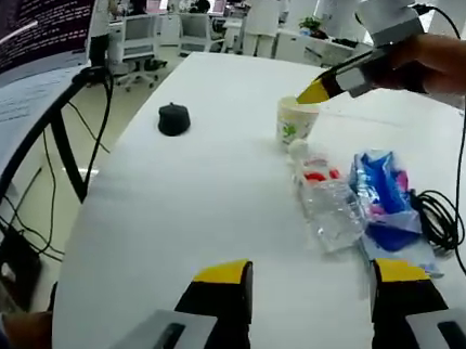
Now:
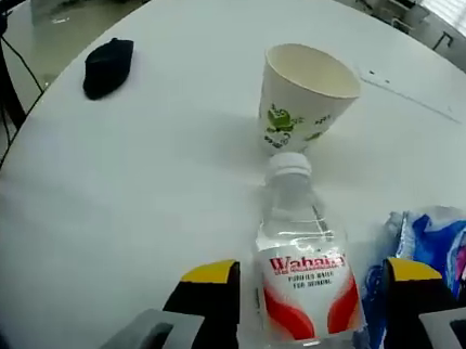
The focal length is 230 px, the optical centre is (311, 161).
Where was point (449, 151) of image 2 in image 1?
[389, 140]
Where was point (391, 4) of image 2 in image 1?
[337, 49]
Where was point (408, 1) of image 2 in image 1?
[351, 42]
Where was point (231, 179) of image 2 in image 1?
[271, 160]
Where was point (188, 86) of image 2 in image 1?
[229, 127]
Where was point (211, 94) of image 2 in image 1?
[245, 130]
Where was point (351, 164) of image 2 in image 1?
[326, 151]
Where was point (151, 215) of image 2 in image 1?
[237, 177]
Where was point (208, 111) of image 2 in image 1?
[247, 136]
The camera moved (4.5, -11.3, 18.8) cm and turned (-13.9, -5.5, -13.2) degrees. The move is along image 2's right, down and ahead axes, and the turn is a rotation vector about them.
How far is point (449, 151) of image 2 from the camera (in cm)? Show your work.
Same point in image 1: (389, 140)
Lens distortion: too large to triangulate
Depth ~ 33.4 cm
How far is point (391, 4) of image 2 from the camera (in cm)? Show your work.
Same point in image 1: (337, 49)
Lens distortion: too large to triangulate
Depth ~ 272.4 cm
